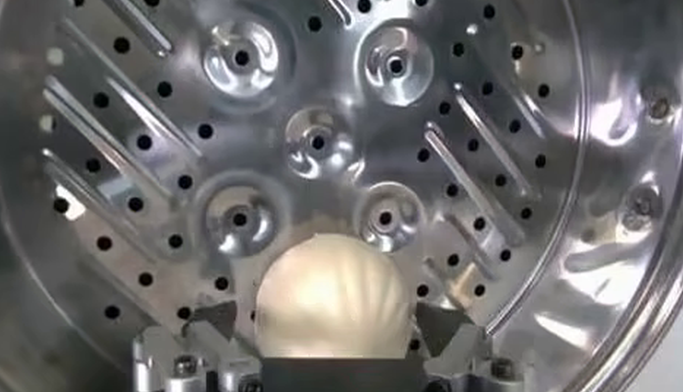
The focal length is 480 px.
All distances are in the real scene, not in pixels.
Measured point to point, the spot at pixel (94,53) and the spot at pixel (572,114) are 9.1 inches apart.
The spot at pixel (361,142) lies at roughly 9.0 inches from the camera.
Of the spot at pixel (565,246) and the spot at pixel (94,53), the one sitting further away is the spot at pixel (565,246).
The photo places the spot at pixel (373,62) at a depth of 8.8 inches.
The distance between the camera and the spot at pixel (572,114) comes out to 10.0 inches.
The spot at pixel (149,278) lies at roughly 8.7 inches from the camera.
